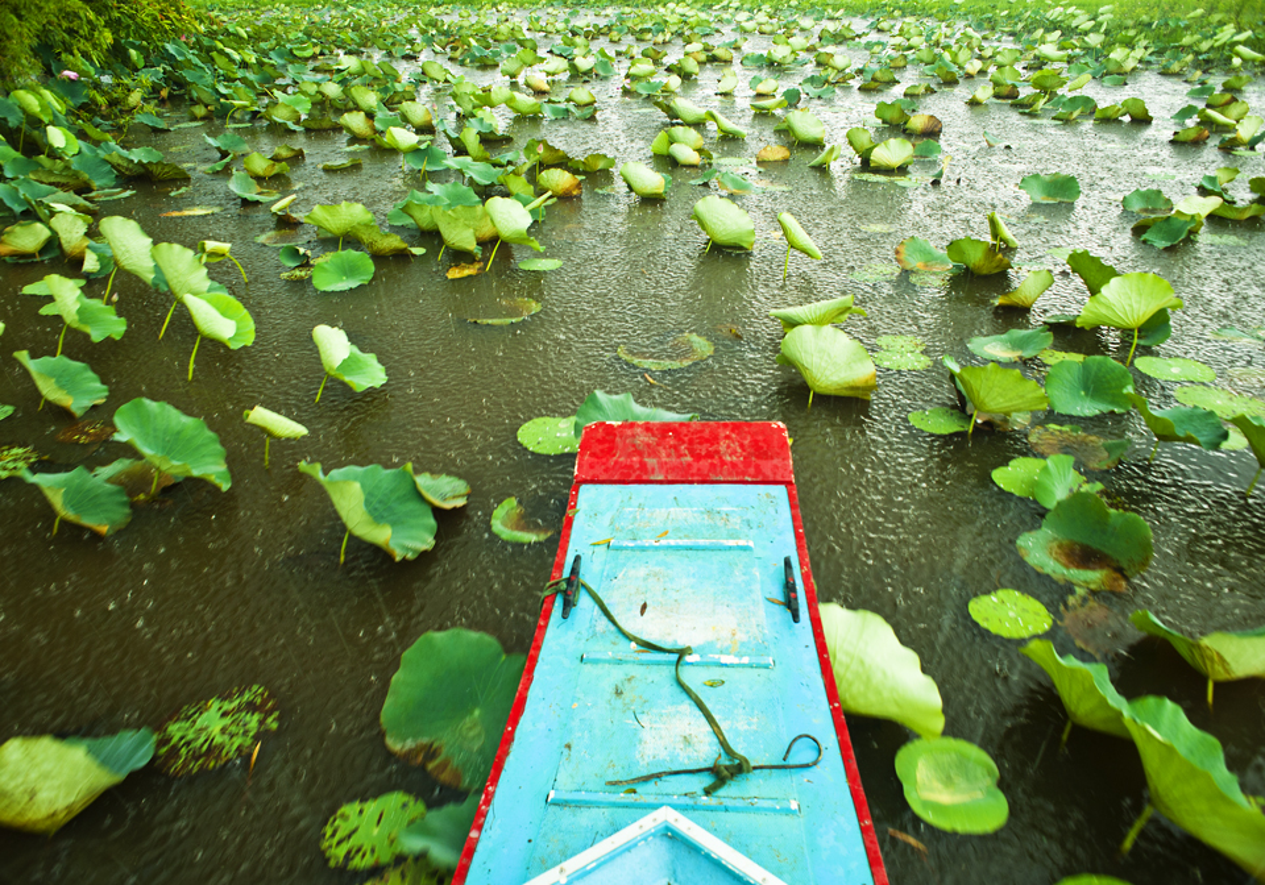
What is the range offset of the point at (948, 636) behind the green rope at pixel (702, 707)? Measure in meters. The point at (948, 636) is 0.61 m farther back.
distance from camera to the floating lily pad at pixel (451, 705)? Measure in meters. It's roughly 2.43 m from the lens.
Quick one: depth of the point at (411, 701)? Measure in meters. I'd estimate 2.43 m.
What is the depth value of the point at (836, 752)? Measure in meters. Close to 2.05 m.
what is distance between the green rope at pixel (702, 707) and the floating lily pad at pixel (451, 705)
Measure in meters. Around 0.77 m.
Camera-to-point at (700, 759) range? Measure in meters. Its depth is about 2.04 m.
